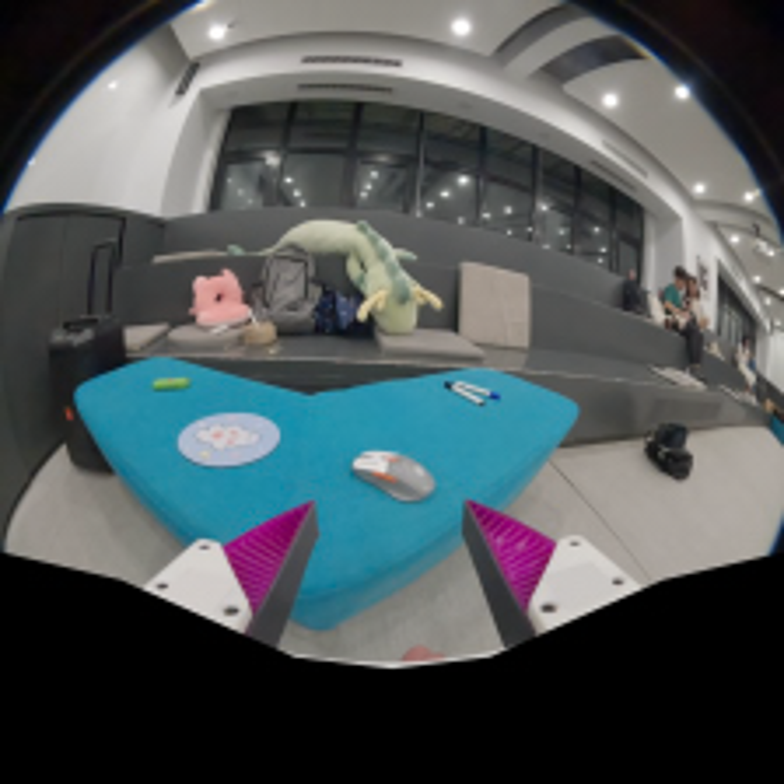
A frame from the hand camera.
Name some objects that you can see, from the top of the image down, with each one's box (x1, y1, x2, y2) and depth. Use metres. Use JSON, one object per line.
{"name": "green dragon plush toy", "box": [259, 220, 441, 336], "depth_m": 1.287}
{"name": "gray backpack", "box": [252, 245, 322, 336], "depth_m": 1.336}
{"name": "beige cushion", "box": [458, 262, 532, 350], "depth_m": 1.638}
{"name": "pink plush toy", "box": [189, 270, 252, 326], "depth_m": 1.353}
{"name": "dark blue bag", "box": [315, 287, 371, 336], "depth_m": 1.413}
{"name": "beige cushion", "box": [122, 322, 172, 350], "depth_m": 1.049}
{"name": "beige cushion", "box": [168, 326, 245, 350], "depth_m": 1.080}
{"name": "beige cushion", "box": [374, 329, 483, 360], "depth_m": 1.340}
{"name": "round blue mouse pad", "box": [178, 413, 280, 469], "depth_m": 0.495}
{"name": "white computer mouse", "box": [354, 452, 434, 500], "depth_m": 0.414}

